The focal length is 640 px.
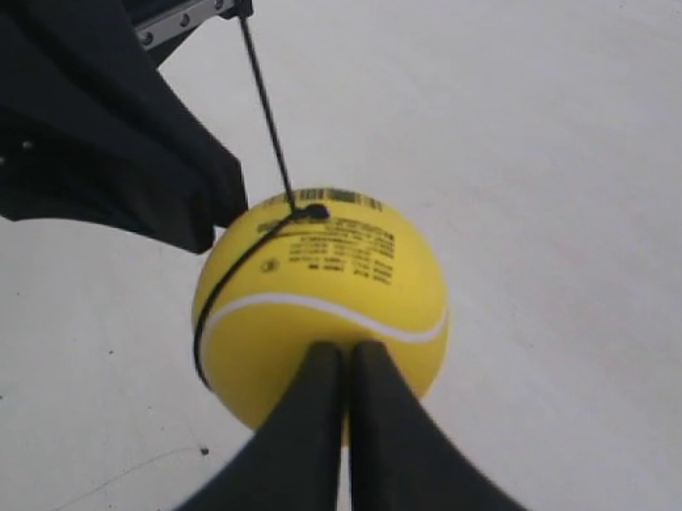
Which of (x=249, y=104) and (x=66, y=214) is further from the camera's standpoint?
(x=249, y=104)

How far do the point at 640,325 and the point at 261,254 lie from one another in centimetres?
25.3

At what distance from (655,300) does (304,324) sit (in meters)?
0.266

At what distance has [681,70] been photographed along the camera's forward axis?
48.2 centimetres

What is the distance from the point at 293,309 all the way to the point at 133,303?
28.3cm

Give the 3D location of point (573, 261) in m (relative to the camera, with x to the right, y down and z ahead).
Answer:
(0.127, 0.003, 0.353)

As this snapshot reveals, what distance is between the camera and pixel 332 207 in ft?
0.430

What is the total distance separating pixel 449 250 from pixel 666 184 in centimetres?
14.2

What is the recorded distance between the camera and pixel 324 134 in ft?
1.585

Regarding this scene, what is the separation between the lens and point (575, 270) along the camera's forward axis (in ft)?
1.139

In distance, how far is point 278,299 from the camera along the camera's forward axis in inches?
4.62

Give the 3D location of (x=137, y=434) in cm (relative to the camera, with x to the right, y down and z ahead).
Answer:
(-9.5, 8.3, 31.0)

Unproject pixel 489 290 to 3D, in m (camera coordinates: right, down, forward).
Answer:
(0.079, 0.018, 0.345)

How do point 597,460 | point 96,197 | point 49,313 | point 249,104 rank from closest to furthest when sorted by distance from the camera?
point 96,197
point 597,460
point 49,313
point 249,104

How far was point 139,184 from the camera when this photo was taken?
14.6 centimetres

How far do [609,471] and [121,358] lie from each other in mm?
239

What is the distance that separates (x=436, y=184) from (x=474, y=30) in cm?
23.3

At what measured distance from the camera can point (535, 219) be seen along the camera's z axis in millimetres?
382

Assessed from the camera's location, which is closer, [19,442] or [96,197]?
[96,197]

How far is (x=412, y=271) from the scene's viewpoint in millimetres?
124

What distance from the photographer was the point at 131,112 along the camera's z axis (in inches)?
5.68

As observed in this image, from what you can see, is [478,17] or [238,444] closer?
[238,444]

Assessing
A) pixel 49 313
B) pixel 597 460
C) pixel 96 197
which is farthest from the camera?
pixel 49 313
